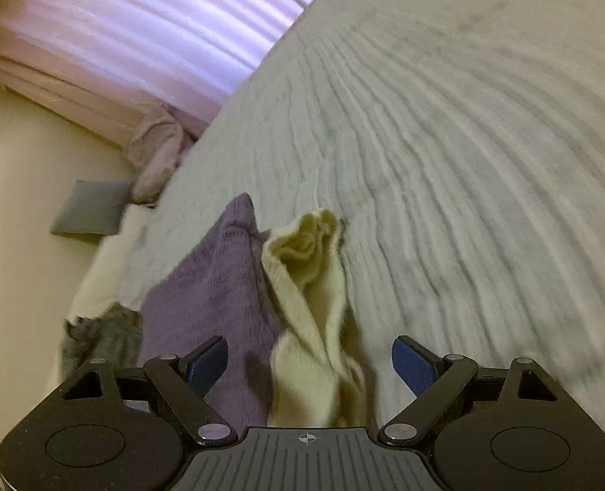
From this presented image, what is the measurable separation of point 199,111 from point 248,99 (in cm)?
108.7

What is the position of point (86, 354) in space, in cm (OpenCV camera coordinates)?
(-44.8, 21.9, 51.4)

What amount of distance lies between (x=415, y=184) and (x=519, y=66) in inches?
4.30

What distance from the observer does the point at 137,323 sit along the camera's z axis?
60.3 centimetres

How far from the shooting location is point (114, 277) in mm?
1206

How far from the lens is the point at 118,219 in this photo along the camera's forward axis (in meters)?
1.406

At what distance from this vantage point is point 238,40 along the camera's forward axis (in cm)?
142.3

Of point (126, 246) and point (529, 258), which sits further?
point (126, 246)

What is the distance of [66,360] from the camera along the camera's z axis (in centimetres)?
49.0

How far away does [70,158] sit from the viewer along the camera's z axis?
5.020 feet

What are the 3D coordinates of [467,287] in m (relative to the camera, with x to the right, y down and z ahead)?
(0.072, 0.018, 0.124)

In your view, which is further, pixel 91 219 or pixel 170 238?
pixel 91 219

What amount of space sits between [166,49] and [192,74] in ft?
0.750

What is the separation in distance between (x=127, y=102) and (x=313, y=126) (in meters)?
1.821

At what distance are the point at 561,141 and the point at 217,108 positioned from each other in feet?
6.168

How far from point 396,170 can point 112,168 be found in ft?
6.769

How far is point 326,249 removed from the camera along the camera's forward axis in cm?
20.1

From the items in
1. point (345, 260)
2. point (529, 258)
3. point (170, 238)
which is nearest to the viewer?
point (529, 258)

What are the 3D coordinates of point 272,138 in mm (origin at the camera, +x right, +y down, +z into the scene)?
(-45, -161, 454)

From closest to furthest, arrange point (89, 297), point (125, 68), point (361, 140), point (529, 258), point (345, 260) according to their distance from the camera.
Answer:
point (529, 258)
point (345, 260)
point (361, 140)
point (89, 297)
point (125, 68)

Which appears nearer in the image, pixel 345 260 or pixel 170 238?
pixel 345 260

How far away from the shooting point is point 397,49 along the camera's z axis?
27.5cm

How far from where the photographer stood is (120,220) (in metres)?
1.414
